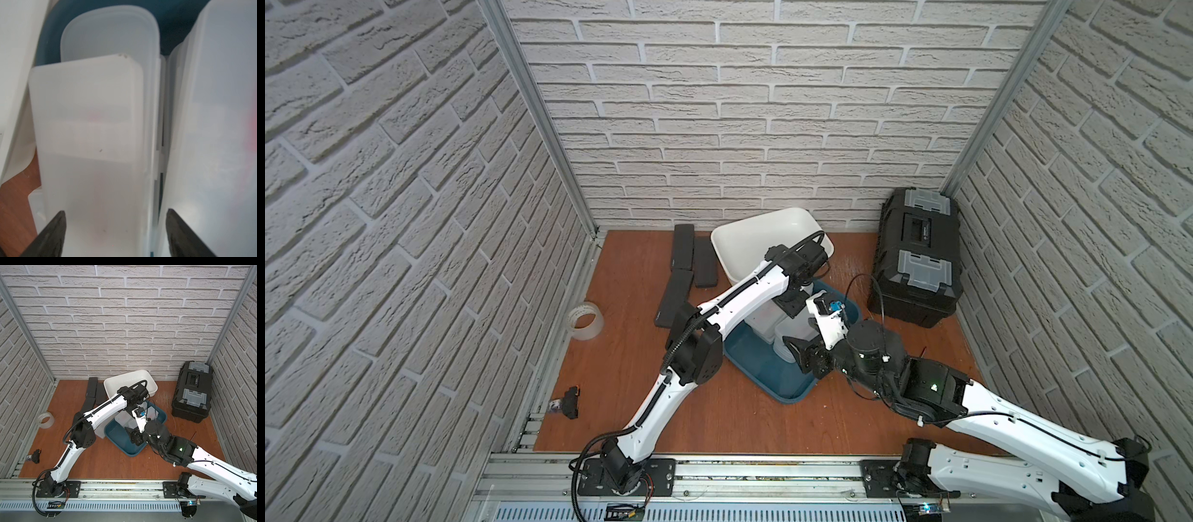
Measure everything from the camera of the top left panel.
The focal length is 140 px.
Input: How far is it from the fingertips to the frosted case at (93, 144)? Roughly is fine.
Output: 5 centimetres.
